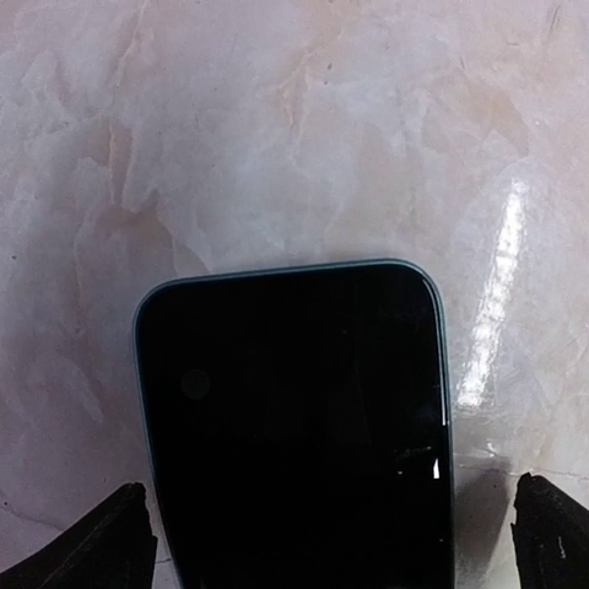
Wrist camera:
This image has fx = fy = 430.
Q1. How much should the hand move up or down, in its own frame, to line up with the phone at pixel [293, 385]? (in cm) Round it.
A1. 3 cm up

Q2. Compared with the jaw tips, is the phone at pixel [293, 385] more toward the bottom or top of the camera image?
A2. top

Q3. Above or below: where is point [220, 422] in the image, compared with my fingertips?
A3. above

